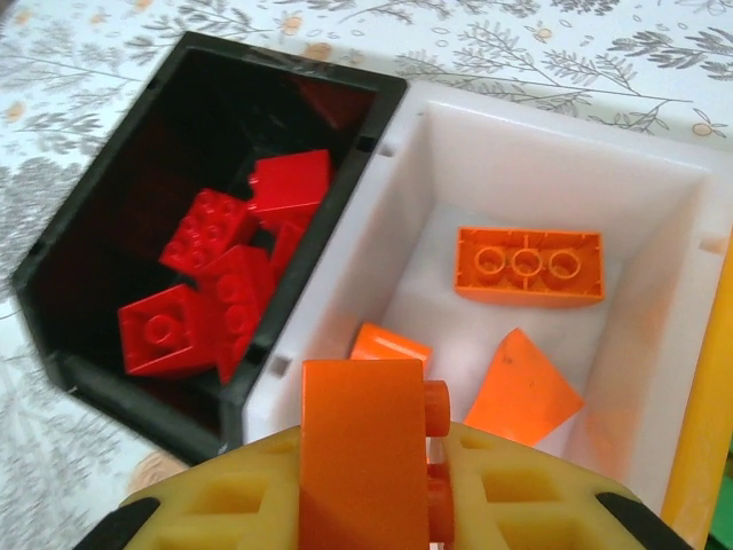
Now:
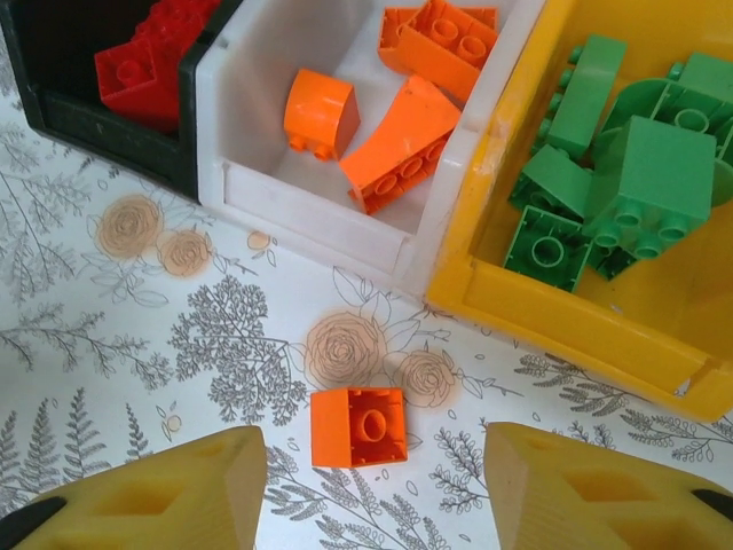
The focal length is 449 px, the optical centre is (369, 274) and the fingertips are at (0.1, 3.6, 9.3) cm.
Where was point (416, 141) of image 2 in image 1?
[521, 435]
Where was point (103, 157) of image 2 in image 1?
[132, 432]
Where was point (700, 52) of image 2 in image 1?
out of view
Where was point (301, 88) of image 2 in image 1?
[369, 349]
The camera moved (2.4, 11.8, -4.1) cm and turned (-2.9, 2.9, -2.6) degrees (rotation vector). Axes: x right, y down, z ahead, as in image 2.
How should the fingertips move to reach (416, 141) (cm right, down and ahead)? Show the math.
Match in image 1: (521, 435)
Lens distortion: small
Without the rotation = (521, 435) rotated by (2.9, -2.9, 2.6) degrees = (487, 414)
Parallax in y = 414 − 141 = 273 px
Pixels from centre = 414 − 274 = 140 px
Depth = (focal length × move down − pixels from centre × move ahead) / parallax = (449 × 11.8 − 140 × (-4.1)) / 273 = (5298.2 − (-574)) / 273 = 5872.2 / 273 = 21.5 cm
Right of the camera = (x − centre x) × depth / focal length = (416 − 369) × 21.5 / 449 = 2.3 cm
Down from the camera = (y − centre y) × depth / focal length = (141 − 274) × 21.5 / 449 = -6.4 cm
From the fingertips = (right, down, depth) − fingertips = (2.3, -6.4, 21.5) − (0.1, 3.6, 9.3) = (2.2, -10.0, 12.2) cm
Between the fingers? no
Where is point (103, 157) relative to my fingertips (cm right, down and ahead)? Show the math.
Match in image 1: (132, 432)
Lens distortion: small
Without the rotation = (132, 432) rotated by (2.9, -2.9, 2.6) degrees = (100, 400)
Parallax in y = 400 − 157 = 243 px
Pixels from centre = 400 − 274 = 126 px
Depth = (focal length × move down − pixels from centre × move ahead) / parallax = (449 × 11.8 − 126 × (-4.1)) / 243 = (5298.2 − (-516.6)) / 243 = 5814.8 / 243 = 23.9 cm
Right of the camera ≈ -14.3 cm
Down from the camera ≈ -6.3 cm
From the fingertips = (right, down, depth) − fingertips = (-14.3, -6.3, 23.9) − (0.1, 3.6, 9.3) = (-14.4, -9.9, 14.6) cm
Between the fingers? no
